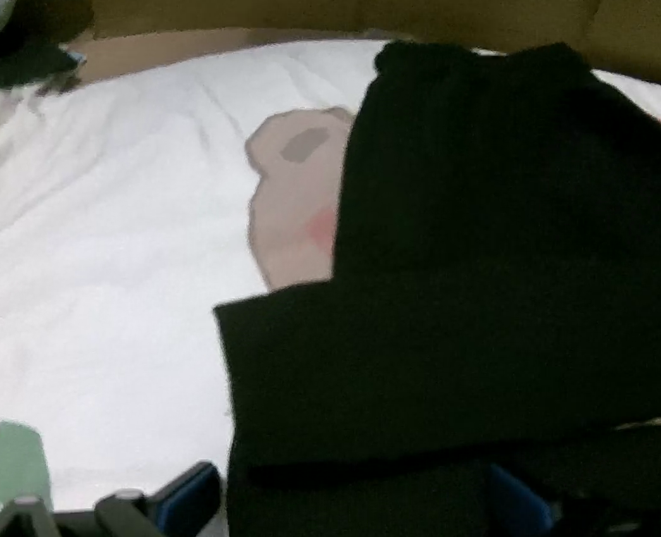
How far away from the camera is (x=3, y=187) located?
0.817ft

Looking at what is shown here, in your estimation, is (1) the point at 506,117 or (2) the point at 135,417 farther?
(1) the point at 506,117

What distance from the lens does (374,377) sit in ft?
0.50

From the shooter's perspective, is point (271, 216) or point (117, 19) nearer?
point (271, 216)

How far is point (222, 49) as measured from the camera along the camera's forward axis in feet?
1.27

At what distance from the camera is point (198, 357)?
0.18 metres

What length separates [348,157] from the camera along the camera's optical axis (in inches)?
8.99

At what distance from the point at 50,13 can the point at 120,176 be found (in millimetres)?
327

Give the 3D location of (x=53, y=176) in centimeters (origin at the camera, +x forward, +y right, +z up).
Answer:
(25.1, -17.1, 6.5)

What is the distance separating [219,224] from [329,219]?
0.175 ft

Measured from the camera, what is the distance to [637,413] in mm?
142

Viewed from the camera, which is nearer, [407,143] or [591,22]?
[407,143]

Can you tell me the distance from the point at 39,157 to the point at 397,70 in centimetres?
23.3

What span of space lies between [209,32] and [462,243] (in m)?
0.36

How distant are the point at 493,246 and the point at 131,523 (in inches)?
6.60

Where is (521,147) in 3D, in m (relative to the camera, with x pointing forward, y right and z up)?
(0.223, 0.096, 0.066)

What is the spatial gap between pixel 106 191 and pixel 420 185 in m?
0.17

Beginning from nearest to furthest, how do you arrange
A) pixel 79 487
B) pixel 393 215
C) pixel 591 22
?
pixel 79 487
pixel 393 215
pixel 591 22

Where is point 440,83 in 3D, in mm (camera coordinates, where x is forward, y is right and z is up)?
(247, 60, 107)

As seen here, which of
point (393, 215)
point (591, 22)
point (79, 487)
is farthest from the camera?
point (591, 22)

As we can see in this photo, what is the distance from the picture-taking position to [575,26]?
354mm

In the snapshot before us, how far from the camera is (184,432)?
6.49 inches

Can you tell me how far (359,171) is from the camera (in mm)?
219
